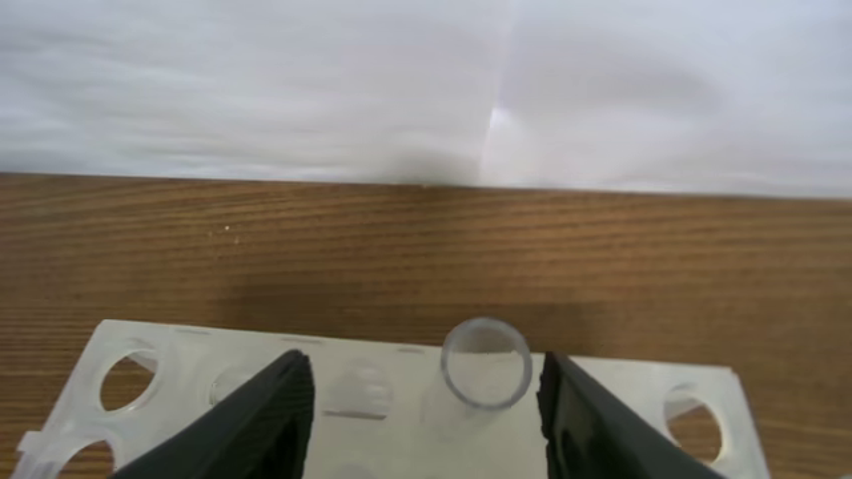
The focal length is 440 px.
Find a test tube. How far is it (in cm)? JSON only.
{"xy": [483, 377], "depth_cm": 12.0}
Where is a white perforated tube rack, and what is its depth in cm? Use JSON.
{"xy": [374, 377], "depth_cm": 12.0}
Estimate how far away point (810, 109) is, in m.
0.223
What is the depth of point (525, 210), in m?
0.268
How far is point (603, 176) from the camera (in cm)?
26.7
